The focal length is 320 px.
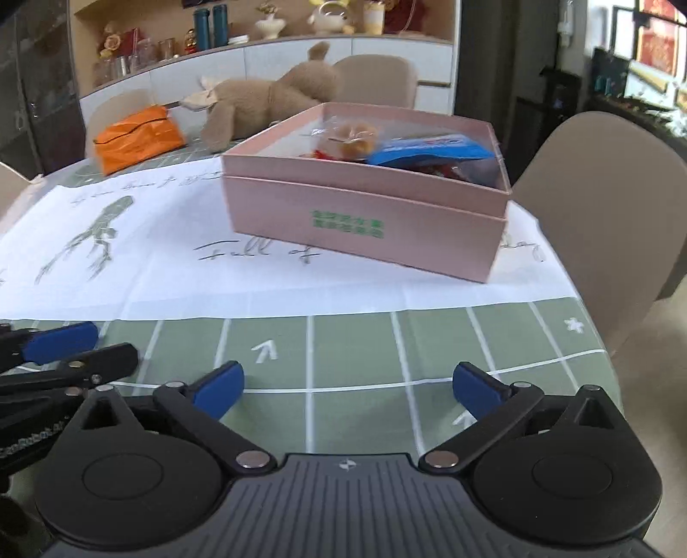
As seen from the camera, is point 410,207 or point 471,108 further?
point 471,108

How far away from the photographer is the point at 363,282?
0.205 meters

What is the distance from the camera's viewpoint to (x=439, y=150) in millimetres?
207

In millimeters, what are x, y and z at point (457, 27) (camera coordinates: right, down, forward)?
(444, -1064, 910)

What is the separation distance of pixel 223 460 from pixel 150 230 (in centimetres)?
27.8

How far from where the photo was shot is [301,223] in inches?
8.71

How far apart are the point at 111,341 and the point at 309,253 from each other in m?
0.153

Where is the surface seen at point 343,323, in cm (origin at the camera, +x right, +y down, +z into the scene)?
(-0.2, 1.9, 18.1)

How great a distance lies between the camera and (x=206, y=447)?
0.058 m

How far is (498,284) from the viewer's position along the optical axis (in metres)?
0.204

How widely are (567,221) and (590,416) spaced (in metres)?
0.619

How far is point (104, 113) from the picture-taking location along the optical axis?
85.1 centimetres

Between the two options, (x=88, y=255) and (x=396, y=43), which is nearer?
(x=88, y=255)

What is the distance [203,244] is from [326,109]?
22.3 centimetres

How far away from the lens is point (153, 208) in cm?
29.4

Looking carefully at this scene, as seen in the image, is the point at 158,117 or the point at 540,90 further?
the point at 540,90

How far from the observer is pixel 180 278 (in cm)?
21.0

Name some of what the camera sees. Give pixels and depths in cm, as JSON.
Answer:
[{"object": "pink box", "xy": [365, 214], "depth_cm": 20.1}]
